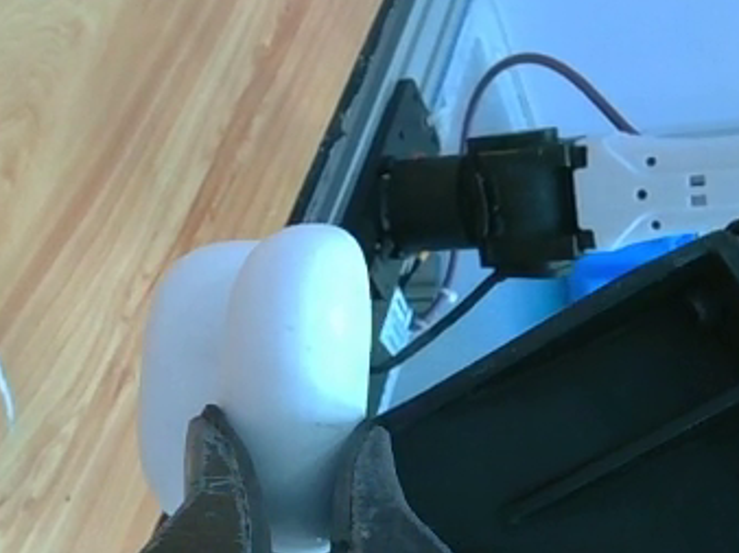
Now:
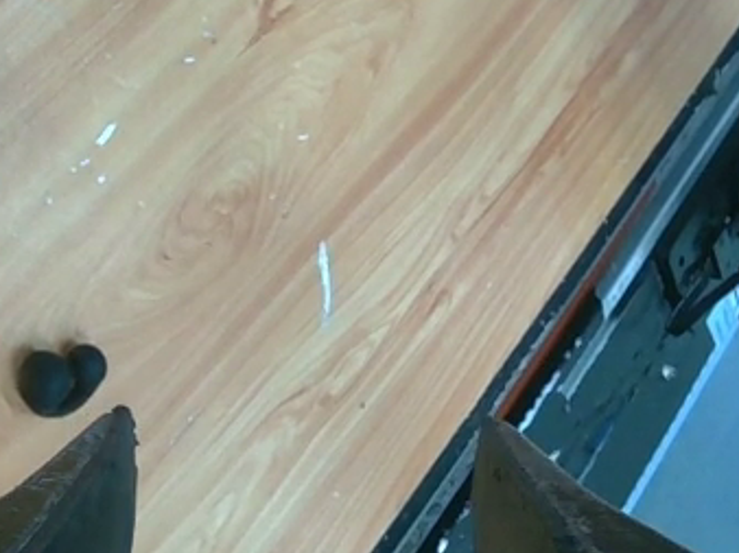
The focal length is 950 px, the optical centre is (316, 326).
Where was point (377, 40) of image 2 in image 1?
[7, 150]
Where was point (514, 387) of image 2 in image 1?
hidden
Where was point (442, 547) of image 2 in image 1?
out of view
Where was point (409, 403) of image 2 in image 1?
[115, 484]
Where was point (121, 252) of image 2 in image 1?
out of view
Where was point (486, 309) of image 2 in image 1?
hidden
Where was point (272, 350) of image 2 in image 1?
out of view
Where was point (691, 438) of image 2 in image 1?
hidden
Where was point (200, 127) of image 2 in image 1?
out of view
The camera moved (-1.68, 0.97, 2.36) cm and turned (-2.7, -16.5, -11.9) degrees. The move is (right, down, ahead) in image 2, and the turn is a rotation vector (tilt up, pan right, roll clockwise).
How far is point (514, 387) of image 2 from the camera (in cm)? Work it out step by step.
Match in image 1: hidden, so can't triangulate
Depth ≈ 45.8 cm
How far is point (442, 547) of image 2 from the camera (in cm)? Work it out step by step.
Match in image 1: out of view, so can't triangulate
Depth ≈ 43.9 cm
